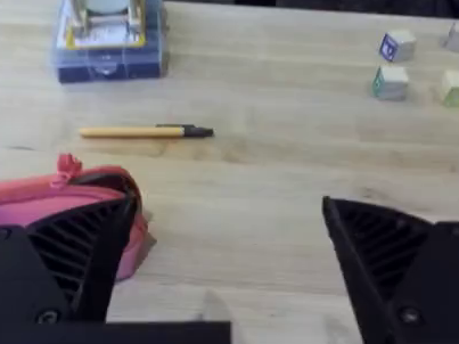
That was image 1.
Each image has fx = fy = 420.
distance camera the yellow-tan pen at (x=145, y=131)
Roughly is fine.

453 millimetres.

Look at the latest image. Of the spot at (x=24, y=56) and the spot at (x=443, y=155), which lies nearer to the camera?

The spot at (x=443, y=155).

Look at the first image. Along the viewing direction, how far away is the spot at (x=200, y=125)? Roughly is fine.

472 millimetres.

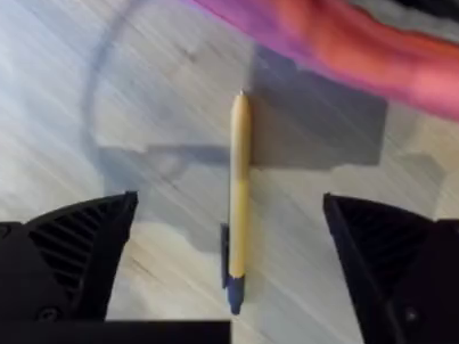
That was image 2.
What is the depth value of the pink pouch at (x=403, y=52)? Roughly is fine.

124 millimetres.

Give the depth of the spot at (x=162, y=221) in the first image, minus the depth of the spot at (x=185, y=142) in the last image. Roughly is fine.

163 millimetres.

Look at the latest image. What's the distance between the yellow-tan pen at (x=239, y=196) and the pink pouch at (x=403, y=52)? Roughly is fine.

132 millimetres.

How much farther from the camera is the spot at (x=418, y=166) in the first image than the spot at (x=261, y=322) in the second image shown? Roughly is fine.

159 millimetres.

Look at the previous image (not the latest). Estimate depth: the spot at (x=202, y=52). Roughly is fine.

556 millimetres.

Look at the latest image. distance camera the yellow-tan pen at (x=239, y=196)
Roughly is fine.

238 millimetres.

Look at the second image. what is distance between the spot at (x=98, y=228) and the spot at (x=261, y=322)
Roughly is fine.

158 millimetres.

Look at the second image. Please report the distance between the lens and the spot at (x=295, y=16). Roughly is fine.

122 millimetres.

